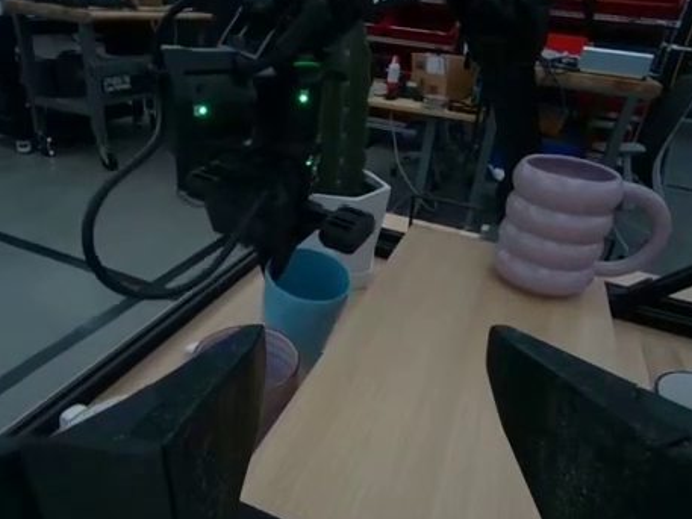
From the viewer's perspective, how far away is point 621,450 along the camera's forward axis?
2.56 inches

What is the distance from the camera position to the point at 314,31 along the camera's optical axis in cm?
35.8

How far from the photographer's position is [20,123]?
3616mm

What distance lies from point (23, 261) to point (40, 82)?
1.885 meters

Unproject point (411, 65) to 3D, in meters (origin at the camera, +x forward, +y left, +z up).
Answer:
(3.251, -0.429, 1.278)

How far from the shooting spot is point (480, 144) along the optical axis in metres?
2.842

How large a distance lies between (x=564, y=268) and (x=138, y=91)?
4106 mm

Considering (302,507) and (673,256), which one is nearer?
(302,507)

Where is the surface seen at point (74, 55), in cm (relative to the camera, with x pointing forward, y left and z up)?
(347.4, 193.8, 146.1)

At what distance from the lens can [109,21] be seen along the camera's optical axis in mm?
3449

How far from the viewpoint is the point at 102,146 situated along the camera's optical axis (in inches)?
138.83

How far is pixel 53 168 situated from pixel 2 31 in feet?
3.307

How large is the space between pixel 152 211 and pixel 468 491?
9.820 ft

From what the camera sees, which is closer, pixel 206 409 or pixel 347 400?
pixel 206 409

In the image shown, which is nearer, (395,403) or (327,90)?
(395,403)

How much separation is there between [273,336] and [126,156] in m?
3.756

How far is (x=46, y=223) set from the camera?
2.645 m

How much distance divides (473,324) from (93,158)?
12.914ft

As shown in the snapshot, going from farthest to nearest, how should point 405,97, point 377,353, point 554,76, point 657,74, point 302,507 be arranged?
point 405,97 > point 657,74 > point 554,76 > point 377,353 > point 302,507

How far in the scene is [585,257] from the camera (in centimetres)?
39.4

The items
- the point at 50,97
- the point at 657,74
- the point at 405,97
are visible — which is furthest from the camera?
the point at 50,97

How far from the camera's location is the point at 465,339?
35.7cm

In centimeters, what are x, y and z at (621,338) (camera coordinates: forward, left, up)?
(64.3, -36.3, -10.4)
